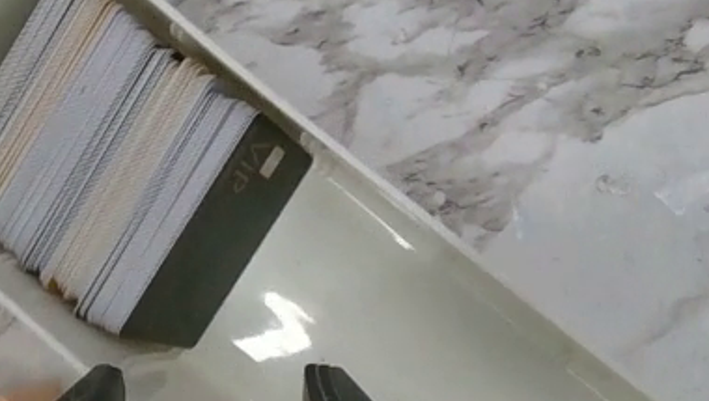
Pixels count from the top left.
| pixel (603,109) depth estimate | 30.3 centimeters |
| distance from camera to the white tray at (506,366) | 29.5 centimeters |
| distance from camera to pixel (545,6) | 30.8 centimeters |
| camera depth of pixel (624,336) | 29.5 centimeters |
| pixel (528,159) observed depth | 30.3 centimeters |
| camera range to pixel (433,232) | 29.7 centimeters |
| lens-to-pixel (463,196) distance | 30.4 centimeters |
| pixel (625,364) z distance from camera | 29.4 centimeters |
